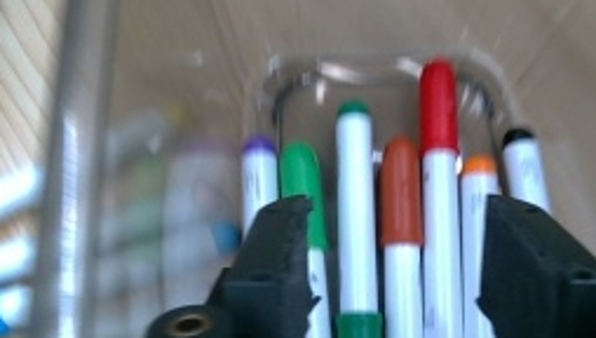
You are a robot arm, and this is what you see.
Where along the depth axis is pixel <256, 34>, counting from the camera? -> 25.4 centimetres.
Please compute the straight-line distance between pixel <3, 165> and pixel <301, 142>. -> 12.8 centimetres.
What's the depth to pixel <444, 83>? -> 21.8 centimetres.
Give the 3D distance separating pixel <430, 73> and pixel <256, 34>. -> 8.7 centimetres.
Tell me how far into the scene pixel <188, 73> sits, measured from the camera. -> 24.8 centimetres.
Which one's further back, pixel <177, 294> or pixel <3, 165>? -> Pixel <3, 165>.
